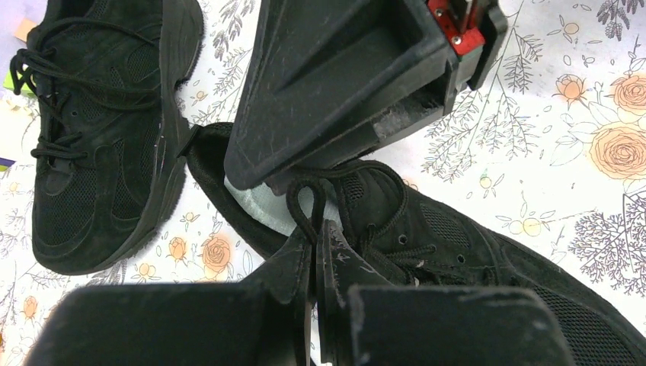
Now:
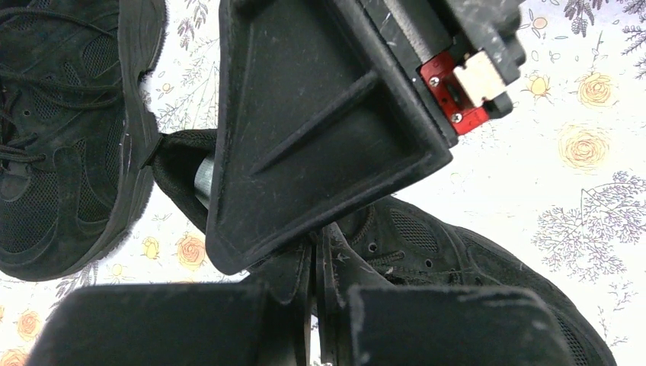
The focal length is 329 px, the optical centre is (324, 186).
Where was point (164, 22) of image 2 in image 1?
[201, 35]
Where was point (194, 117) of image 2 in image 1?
hidden
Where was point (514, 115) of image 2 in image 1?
[546, 119]
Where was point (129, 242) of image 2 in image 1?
[157, 243]
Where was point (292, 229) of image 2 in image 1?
moved
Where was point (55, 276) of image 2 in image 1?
[87, 271]
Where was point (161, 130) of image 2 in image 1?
hidden
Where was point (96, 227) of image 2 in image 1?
[128, 224]
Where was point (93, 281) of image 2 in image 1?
[121, 280]
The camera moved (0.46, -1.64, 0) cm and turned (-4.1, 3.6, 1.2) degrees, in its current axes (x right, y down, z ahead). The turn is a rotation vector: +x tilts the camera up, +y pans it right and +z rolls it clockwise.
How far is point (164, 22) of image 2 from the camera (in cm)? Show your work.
In image 1: (201, 35)
Lens distortion: small
With the camera's turn undone = (201, 35) rotated by (4.1, -3.6, -1.2) degrees = (168, 4)
Shift in y = 4 - 22 = -18 px
Pixels from centre = 4 - 186 = -182 px
Depth = (focal length * move down - pixels from centre * move ahead) / shift = (329 * (-1.64) - (-182) * 0) / (-18) = (-539.56 - 0) / (-18) = -539.56 / (-18) = 30.0 cm
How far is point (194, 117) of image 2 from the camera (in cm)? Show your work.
In image 1: hidden, so can't triangulate
Depth by eye ~ 29.0 cm
